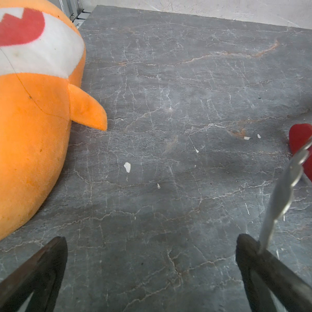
Is the orange plush at (10, 135) within a radius of 0.2 m around the gripper fingertips? Yes or no?

yes

